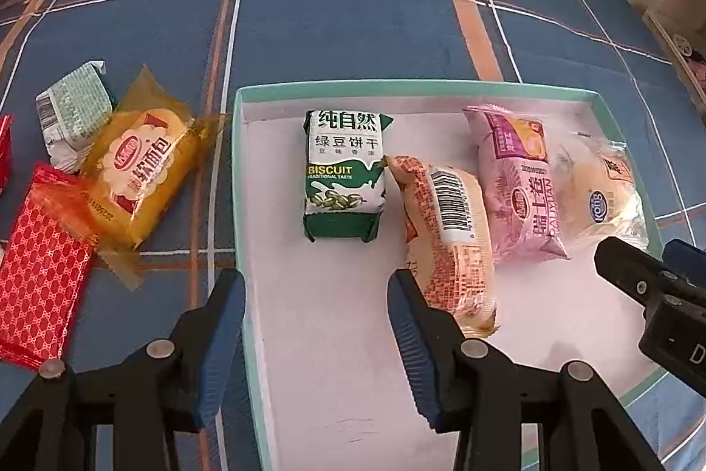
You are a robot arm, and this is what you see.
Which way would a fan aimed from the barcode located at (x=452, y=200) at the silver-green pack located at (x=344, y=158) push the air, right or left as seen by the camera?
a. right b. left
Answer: b. left
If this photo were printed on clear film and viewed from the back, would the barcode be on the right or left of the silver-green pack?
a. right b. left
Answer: b. left
